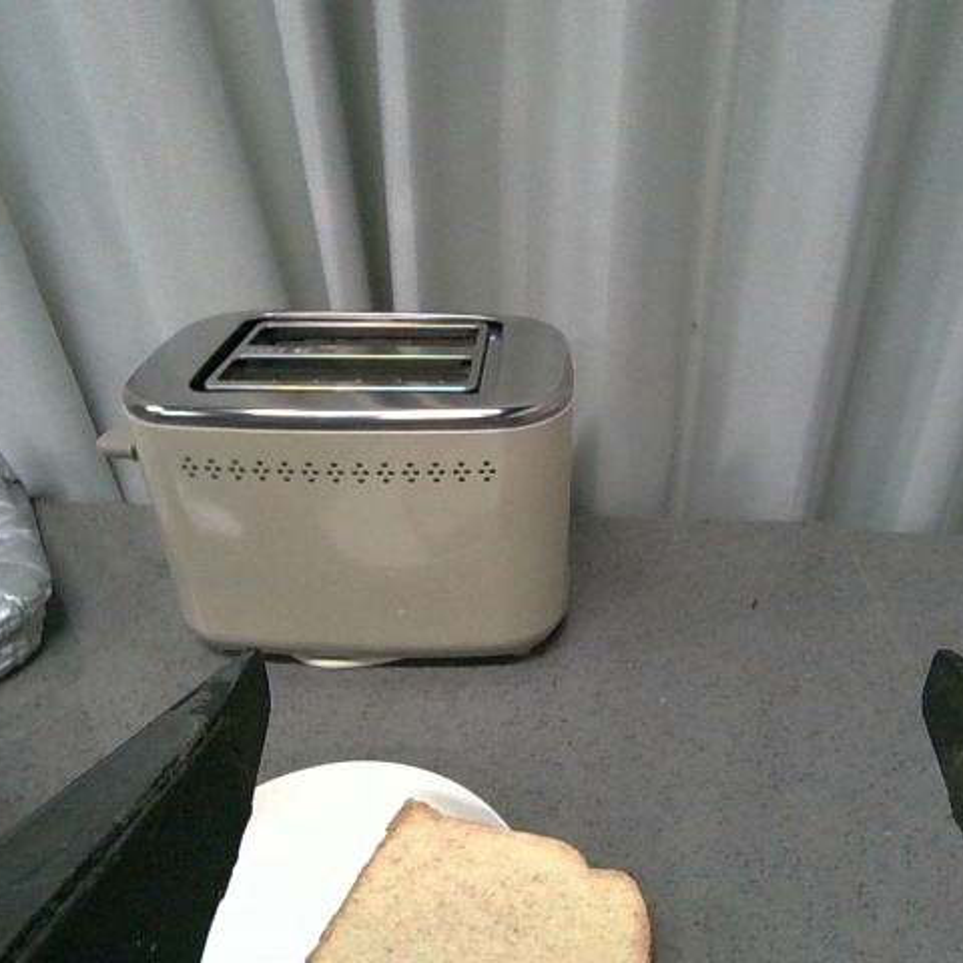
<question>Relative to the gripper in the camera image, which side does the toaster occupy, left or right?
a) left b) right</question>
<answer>a</answer>
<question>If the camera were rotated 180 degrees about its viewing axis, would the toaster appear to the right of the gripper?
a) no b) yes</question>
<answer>b</answer>
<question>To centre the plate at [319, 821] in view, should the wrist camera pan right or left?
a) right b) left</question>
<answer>b</answer>
